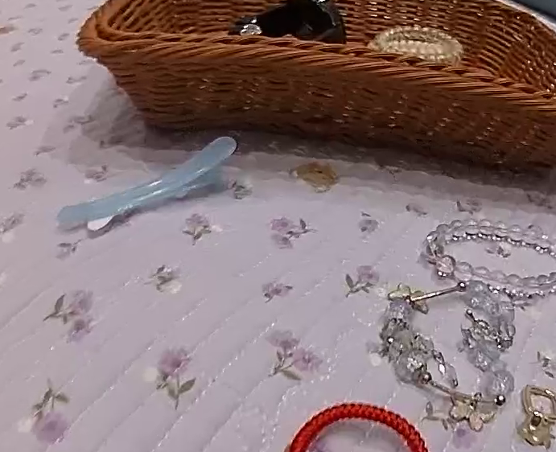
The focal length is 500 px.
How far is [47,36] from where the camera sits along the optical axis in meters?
0.362

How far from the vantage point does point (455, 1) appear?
344mm

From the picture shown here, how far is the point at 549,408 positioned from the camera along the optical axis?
14.2cm

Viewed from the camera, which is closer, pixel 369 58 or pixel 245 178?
pixel 369 58

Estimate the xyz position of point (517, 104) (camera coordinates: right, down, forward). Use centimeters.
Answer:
(10.5, -6.2, 20.7)

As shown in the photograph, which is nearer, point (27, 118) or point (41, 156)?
point (41, 156)

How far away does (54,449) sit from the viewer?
11.6 centimetres

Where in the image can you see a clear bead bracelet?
(507, 257)

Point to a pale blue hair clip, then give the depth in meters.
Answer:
(149, 195), 0.203 meters

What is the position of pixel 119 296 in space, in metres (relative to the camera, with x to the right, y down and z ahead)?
(-0.054, 0.021, 0.161)

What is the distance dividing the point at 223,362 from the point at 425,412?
0.064 m

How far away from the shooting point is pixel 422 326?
0.167 m

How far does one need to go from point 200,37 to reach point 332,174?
0.089 meters

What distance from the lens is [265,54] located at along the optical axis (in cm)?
19.9

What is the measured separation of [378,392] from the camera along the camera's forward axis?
14.2cm

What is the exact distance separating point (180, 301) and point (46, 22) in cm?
36.3

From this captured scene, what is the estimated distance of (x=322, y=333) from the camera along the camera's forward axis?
0.521 feet

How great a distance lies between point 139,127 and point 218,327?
14.4 cm

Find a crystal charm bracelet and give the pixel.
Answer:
[450,347]

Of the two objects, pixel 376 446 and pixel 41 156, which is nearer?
pixel 376 446

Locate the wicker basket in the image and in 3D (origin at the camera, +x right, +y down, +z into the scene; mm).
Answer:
(377,105), at (45, -59, 232)
